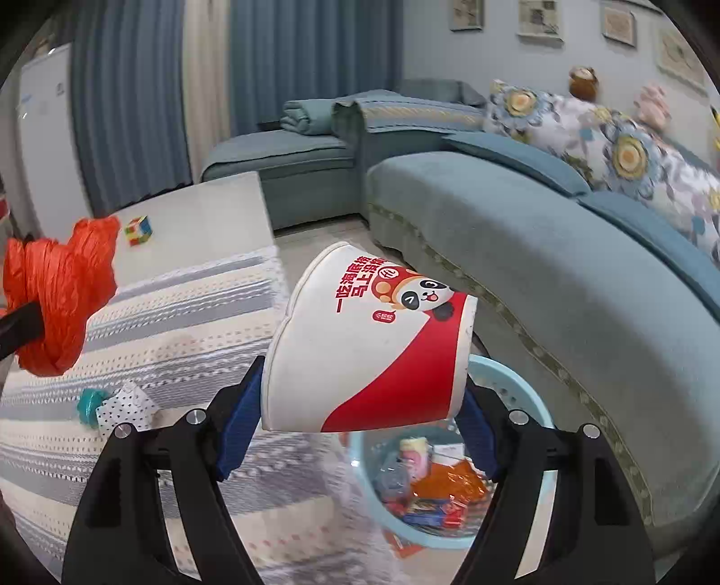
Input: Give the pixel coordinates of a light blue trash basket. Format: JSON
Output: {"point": [536, 405]}
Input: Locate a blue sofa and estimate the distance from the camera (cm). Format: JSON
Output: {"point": [540, 270], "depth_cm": 49.5}
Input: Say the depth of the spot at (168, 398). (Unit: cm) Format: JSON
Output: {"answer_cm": 23.9}
